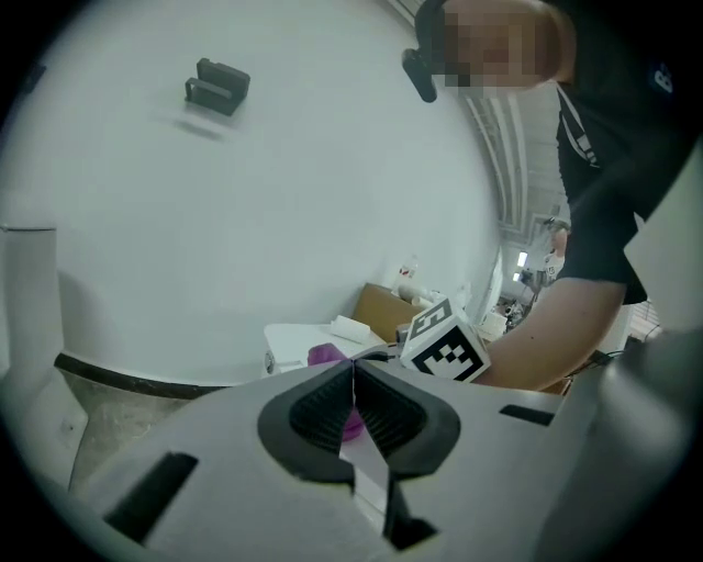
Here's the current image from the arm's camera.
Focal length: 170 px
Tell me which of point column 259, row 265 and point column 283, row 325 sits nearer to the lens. Looks like point column 283, row 325.
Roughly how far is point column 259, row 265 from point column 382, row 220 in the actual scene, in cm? Around 56.7 centimetres, point to point.
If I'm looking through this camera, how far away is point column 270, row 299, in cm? 55.0 centimetres, roughly.
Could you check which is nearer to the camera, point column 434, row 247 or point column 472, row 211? Pretty sure it's point column 434, row 247.
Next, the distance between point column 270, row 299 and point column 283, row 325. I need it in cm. About 18.6 centimetres, straight-line.
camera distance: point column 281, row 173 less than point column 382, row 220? Yes
